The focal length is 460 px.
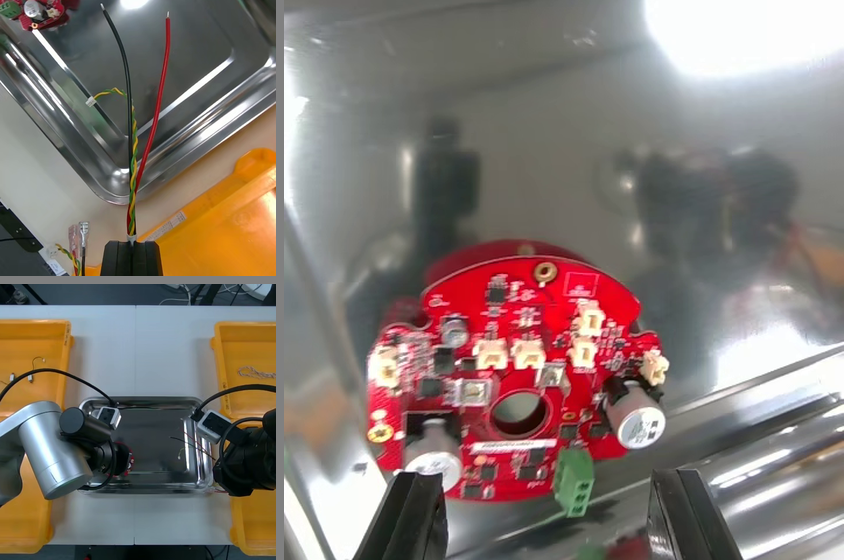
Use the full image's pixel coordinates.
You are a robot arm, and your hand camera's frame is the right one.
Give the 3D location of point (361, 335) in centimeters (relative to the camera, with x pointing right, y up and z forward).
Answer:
(-6.1, -1.7, 13.7)

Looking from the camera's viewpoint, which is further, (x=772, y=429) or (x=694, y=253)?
(x=772, y=429)

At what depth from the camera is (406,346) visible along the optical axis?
0.126m

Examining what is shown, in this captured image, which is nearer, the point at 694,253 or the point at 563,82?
the point at 563,82

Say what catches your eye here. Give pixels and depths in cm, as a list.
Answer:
- board (512, 377): 13.9 cm
- tray floor (574, 119): 13.8 cm

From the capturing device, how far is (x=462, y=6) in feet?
0.404

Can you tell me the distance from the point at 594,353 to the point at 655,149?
67mm

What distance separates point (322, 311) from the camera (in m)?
0.133

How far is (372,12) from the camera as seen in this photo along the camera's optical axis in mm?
119

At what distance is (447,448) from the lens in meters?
0.127

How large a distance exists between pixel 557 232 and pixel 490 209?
22mm

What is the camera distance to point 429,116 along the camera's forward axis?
12.8 centimetres

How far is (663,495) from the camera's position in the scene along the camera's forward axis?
0.311 feet

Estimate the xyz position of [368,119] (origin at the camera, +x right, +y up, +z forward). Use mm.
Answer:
(-54, 44, 124)

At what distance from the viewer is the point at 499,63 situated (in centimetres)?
12.9

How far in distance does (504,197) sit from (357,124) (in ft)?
0.150

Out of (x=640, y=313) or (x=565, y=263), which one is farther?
(x=640, y=313)

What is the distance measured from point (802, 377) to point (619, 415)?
3.48 inches
